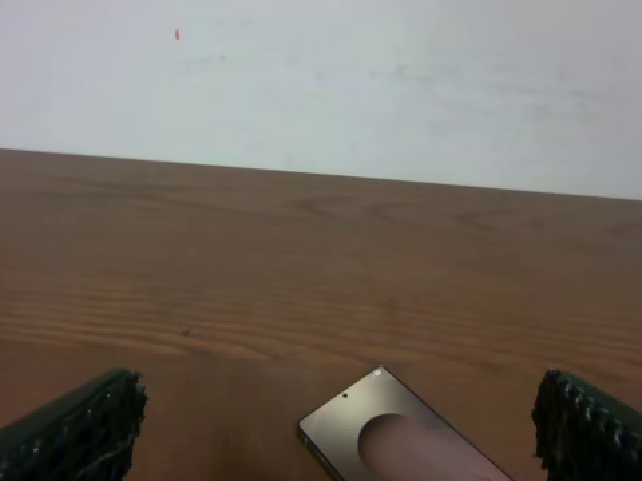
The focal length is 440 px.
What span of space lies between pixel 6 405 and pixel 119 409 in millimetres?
255

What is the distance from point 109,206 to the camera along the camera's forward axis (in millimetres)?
506

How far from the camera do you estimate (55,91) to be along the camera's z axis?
1.909ft

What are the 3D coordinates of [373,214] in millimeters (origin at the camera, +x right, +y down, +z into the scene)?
(65, -32, 525)

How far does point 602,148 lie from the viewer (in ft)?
1.94

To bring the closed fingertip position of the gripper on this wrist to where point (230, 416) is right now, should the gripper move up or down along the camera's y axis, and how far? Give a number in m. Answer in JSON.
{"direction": "down", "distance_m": 0.079}

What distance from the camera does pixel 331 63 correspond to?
21.56 inches

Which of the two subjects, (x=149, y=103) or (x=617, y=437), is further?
(x=149, y=103)

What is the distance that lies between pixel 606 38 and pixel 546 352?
1.386 feet

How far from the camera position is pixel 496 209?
1.817 ft

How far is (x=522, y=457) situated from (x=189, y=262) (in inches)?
12.56

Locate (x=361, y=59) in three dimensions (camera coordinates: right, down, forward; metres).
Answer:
(0.052, -0.228, 0.543)

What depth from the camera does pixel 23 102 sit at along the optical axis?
0.59 meters

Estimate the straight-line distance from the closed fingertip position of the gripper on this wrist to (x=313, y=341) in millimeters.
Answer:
250

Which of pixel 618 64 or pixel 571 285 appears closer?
pixel 571 285

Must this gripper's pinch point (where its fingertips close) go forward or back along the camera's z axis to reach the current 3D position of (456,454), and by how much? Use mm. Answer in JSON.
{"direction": "forward", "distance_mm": 163}

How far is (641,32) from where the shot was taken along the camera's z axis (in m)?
0.51

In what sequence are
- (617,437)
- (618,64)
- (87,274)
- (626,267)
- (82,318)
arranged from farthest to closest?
(618,64) → (626,267) → (87,274) → (82,318) → (617,437)

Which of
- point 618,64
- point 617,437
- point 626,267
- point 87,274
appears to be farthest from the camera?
point 618,64

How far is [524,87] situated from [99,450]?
610 millimetres

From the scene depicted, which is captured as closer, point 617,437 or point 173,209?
point 617,437

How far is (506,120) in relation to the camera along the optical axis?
0.58 meters

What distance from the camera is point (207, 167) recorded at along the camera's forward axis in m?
0.62

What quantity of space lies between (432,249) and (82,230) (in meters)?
0.37

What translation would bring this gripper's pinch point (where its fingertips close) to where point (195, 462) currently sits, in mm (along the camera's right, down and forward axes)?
(-76, 95, 158)

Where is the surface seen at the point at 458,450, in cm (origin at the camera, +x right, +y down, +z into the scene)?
(8.4, 12.8, 25.9)

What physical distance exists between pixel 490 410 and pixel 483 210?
1.036ft
